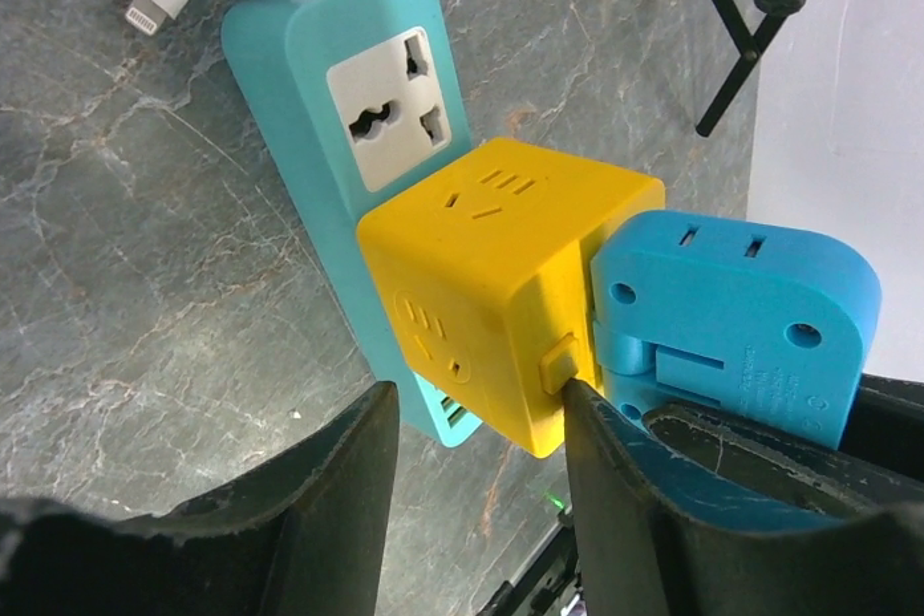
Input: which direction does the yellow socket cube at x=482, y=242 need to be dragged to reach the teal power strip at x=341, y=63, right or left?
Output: left
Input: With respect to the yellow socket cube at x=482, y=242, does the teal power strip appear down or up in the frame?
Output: up
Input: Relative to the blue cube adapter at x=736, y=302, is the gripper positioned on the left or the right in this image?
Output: left
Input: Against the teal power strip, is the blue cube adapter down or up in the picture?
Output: down
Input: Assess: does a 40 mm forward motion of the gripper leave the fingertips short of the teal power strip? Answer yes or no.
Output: yes
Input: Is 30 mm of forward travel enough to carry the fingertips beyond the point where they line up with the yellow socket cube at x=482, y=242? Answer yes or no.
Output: yes
